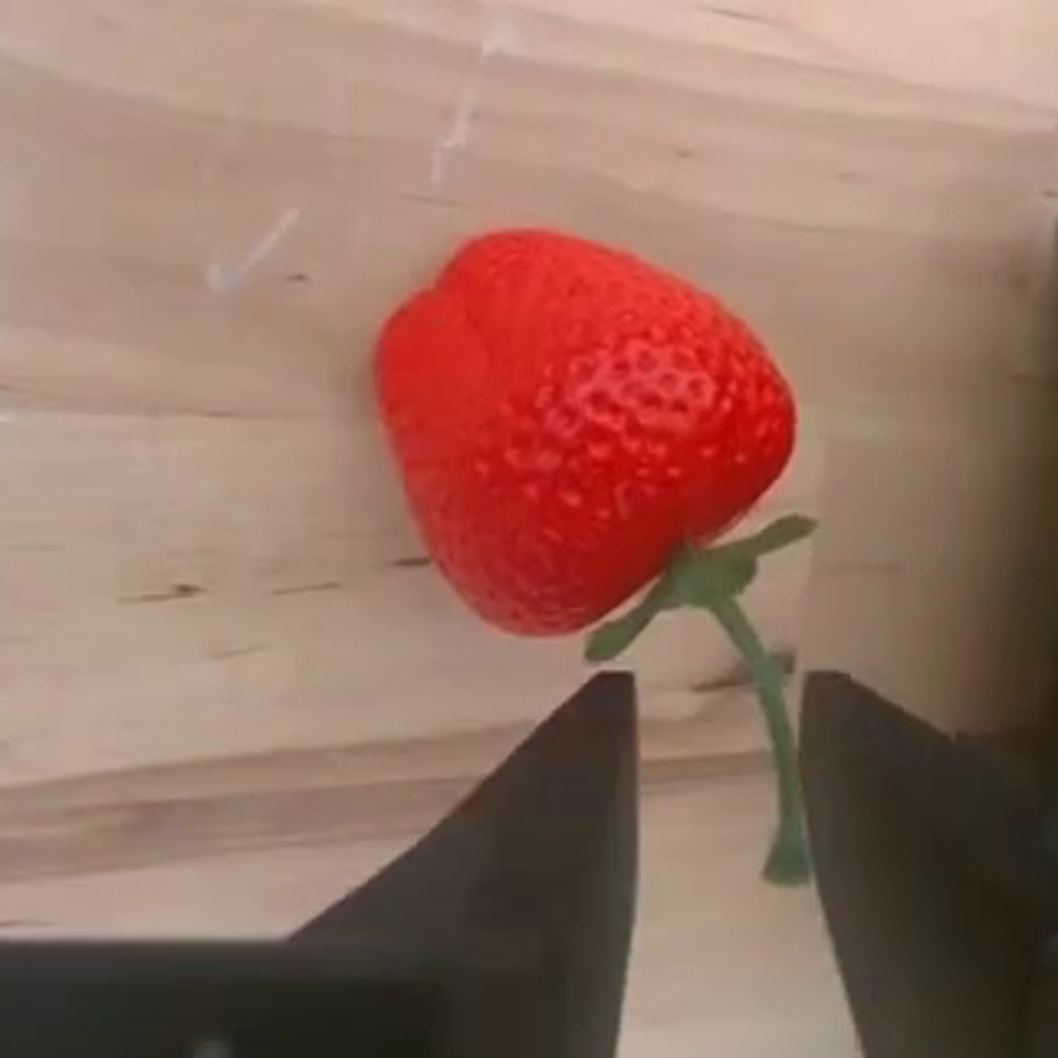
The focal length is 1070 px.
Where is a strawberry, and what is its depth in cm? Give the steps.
Position in the image: (586, 402)
Edge pixels: (567, 632), (787, 388)
Apparent size = √((787 − 567)² + (632 − 388)²) = 329 px
Actual size ≈ 3.4 cm
Depth = focal length × actual size ÷ apparent size = 1070 × 3.4 ÷ 329 = 11.1 cm
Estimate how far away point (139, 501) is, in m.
0.12
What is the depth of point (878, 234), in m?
0.14
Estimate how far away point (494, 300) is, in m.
0.11
